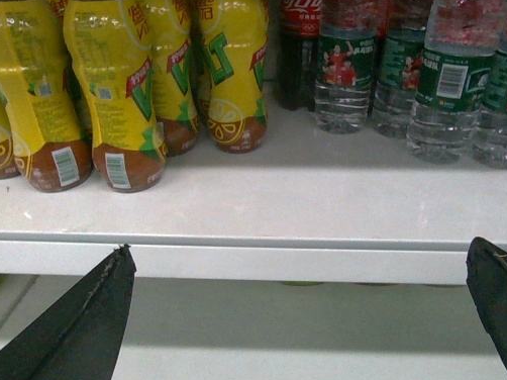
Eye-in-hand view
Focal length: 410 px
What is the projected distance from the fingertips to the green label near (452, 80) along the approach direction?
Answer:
29.4cm
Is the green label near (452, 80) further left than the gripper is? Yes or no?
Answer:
no
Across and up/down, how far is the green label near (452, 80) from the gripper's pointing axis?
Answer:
right: 17.2cm, down: 4.8cm
